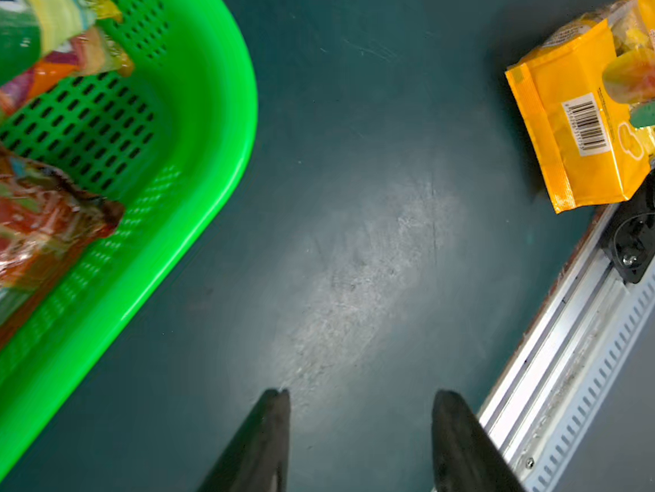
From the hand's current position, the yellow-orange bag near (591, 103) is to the right.
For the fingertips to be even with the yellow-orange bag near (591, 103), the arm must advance 230mm.
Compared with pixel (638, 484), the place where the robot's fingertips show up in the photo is higher.
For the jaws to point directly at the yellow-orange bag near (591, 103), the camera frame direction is up.
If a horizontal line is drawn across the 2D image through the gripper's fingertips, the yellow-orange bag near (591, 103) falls above it.
